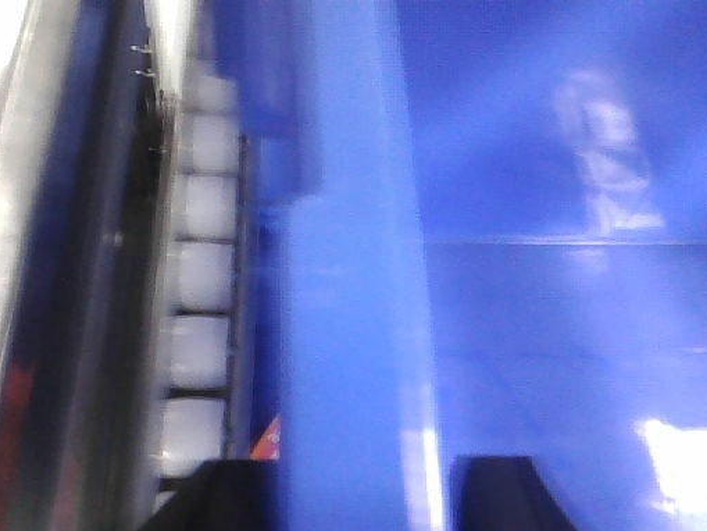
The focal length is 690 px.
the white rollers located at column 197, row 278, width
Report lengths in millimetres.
26 mm
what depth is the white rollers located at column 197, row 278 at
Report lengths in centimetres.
31.8 cm
